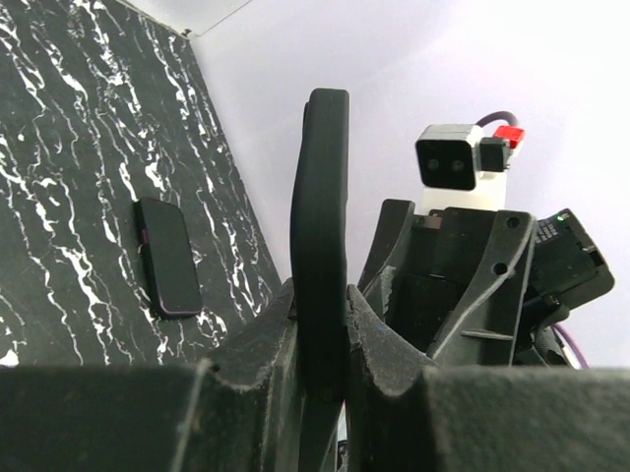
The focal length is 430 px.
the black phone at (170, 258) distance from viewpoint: 20.8 in.
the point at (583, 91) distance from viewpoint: 24.5 in.
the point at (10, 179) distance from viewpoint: 15.5 in.
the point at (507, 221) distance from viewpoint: 9.9 in.
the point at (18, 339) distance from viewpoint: 13.7 in.
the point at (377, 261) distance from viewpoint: 10.6 in.
